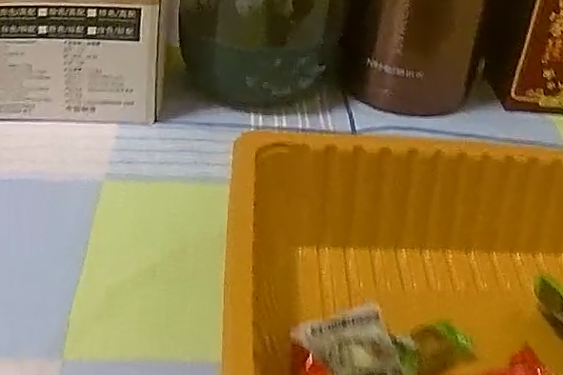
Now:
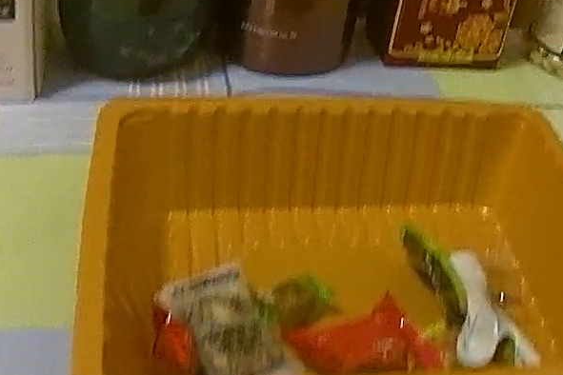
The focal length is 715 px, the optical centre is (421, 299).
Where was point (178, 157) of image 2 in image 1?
[312, 193]
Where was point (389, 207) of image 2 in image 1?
[518, 255]
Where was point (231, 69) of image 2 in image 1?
[354, 105]
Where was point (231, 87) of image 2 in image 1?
[354, 122]
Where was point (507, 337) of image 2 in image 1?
out of view
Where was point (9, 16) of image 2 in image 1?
[132, 37]
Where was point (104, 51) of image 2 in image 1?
[227, 79]
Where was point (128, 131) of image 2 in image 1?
[264, 164]
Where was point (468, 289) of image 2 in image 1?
out of view
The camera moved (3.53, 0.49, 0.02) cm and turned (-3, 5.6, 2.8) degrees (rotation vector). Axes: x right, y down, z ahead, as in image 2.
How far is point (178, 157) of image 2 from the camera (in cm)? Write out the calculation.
In image 1: (312, 193)
Lens distortion: too large to triangulate
Estimated depth ≈ 38.4 cm
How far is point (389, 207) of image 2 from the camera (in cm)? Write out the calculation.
In image 1: (518, 255)
Lens distortion: small
Corrected for the turn = (518, 255) rotated by (3, -5.6, -2.8) degrees = (445, 215)
Shift in x = 445 - 389 = 56 px
Pixels from centre = 445 - 421 = 24 px
Depth = (focal length × move right - pixels from centre × move ahead) / shift = (715 × 3.53 - 24 × 0.02) / 56 = (2523.95 - 0.48) / 56 = 2523.47 / 56 = 45.1 cm
